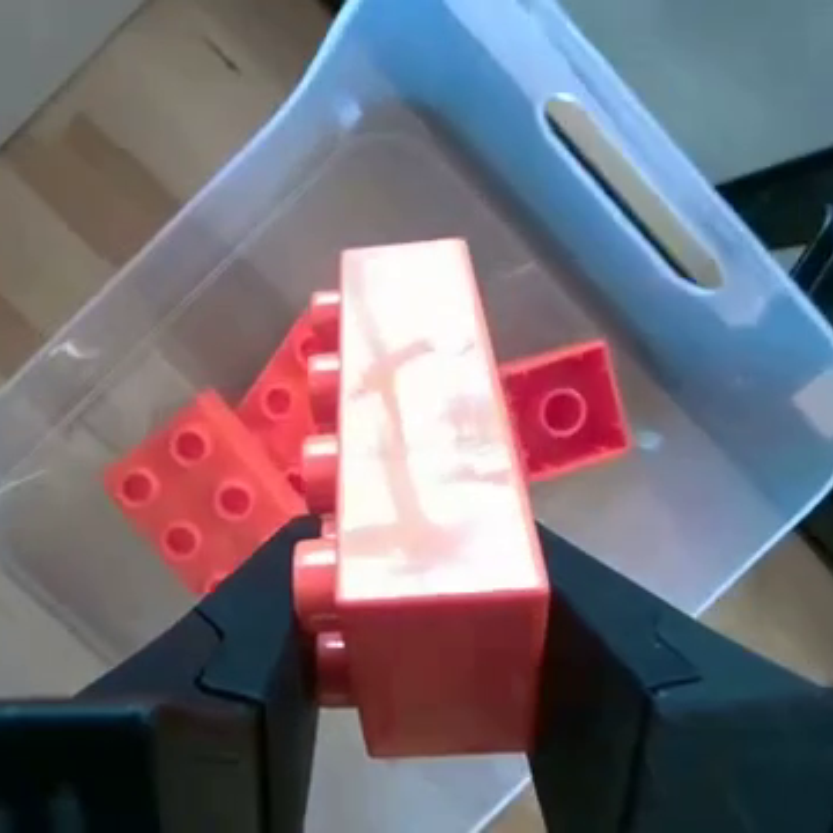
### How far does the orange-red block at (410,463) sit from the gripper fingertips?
2.9 cm

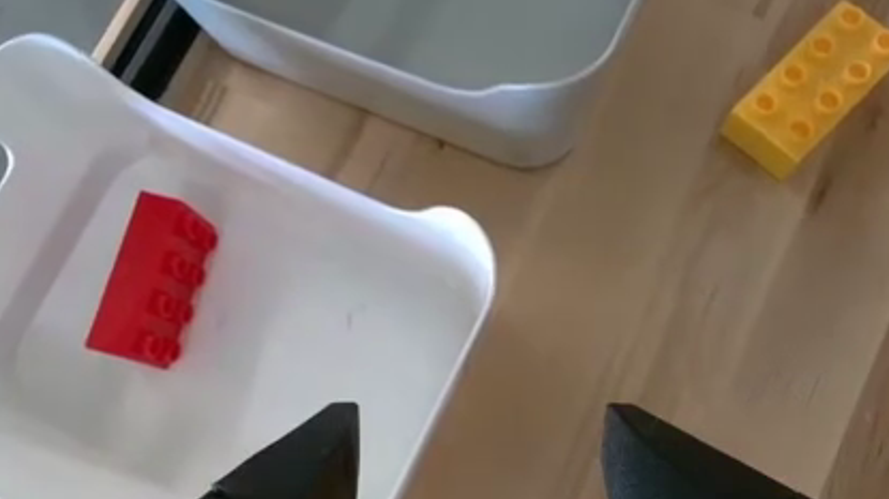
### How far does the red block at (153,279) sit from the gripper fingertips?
19.3 cm

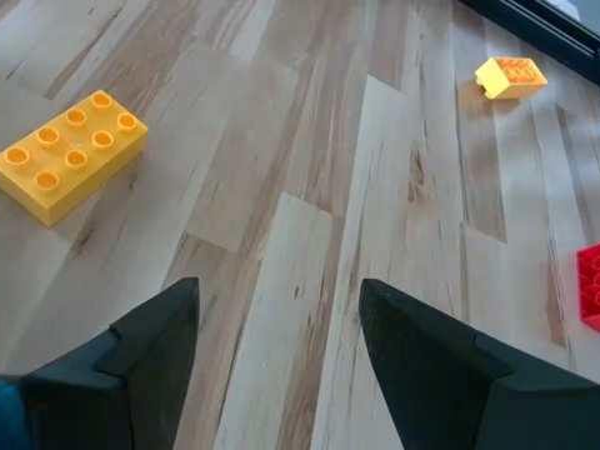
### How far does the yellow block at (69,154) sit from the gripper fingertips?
12.1 cm

